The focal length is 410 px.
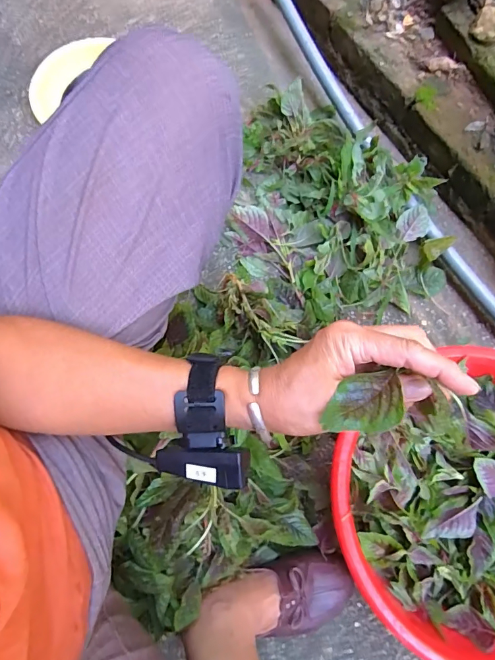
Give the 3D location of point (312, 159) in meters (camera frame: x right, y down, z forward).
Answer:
(0.107, -0.280, 0.681)

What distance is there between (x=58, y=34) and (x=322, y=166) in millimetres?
617

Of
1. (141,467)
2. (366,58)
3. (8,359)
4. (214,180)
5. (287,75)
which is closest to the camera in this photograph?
(8,359)

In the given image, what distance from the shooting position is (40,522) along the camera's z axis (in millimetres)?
275

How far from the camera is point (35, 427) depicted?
30.1 centimetres

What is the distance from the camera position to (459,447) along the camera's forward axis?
1.715ft

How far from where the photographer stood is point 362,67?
2.519ft

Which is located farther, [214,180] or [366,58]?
[366,58]

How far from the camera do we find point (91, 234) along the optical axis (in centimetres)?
30.2

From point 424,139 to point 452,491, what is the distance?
0.563 meters

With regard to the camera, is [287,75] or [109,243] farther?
[287,75]

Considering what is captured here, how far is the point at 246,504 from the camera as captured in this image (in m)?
0.497

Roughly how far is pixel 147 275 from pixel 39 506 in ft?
0.596

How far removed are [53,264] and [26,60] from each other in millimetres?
760

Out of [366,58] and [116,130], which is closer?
[116,130]

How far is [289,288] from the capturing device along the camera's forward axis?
67.3 centimetres

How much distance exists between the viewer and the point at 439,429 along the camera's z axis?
53.0 centimetres

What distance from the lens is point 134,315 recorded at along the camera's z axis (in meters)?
0.341

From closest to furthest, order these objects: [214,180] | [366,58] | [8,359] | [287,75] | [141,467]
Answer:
[8,359] → [214,180] → [141,467] → [366,58] → [287,75]

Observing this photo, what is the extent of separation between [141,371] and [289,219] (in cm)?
48.5

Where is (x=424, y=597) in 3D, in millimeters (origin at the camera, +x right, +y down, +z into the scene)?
(217, 329, 506)

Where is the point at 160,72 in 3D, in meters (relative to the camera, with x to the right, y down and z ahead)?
(-0.060, -0.178, 0.286)

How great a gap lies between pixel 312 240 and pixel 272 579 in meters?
0.503
